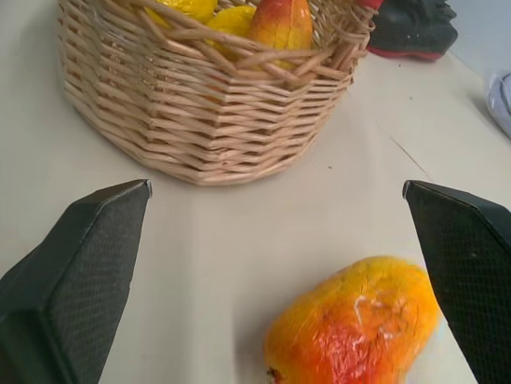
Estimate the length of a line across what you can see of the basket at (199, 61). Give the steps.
Real size ≈ 17.6 cm
Edge pixels: (60, 61), (356, 61)
Size in pixels = 356 - 60 = 296 px
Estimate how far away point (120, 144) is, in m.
0.218
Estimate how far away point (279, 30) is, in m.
0.222
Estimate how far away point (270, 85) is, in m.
0.185
